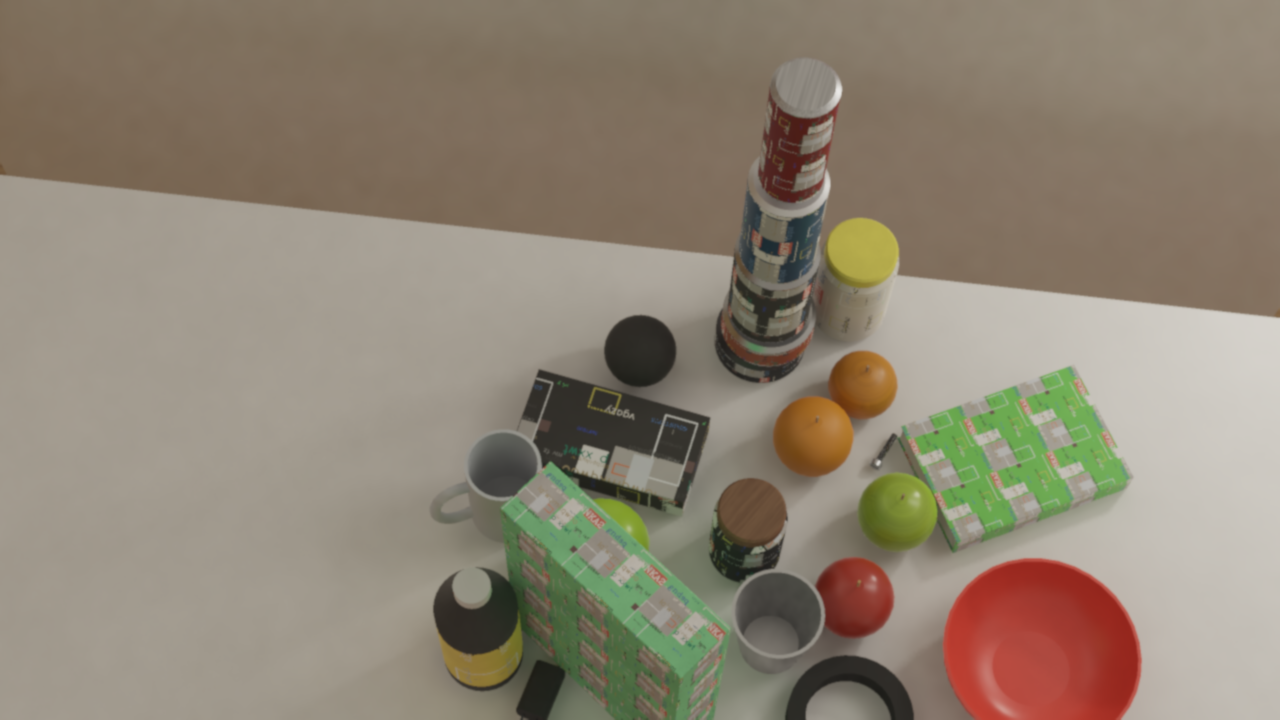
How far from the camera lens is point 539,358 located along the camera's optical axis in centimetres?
185.4

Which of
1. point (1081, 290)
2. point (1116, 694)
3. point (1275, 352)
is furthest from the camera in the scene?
point (1081, 290)

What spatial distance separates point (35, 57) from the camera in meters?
2.095

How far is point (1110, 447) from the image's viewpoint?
1795 millimetres

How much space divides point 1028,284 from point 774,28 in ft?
1.815

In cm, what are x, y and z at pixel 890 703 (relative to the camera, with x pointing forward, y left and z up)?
(169.9, -21.4, -29.4)

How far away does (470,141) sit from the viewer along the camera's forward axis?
2145 millimetres

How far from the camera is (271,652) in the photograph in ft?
5.666

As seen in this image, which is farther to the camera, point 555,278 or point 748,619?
point 555,278

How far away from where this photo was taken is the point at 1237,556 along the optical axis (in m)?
1.781

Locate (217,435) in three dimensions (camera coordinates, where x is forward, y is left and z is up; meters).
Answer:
(1.814, 0.386, -0.069)

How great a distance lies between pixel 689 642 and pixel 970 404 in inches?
18.78

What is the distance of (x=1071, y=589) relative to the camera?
1.734 m

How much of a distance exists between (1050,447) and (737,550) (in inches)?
12.53

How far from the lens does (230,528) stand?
1.776m

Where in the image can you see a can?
(798, 129)

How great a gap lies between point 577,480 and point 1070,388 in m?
0.459

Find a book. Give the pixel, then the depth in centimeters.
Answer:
(1015, 458), 178.9 centimeters

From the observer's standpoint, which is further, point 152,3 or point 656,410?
point 152,3
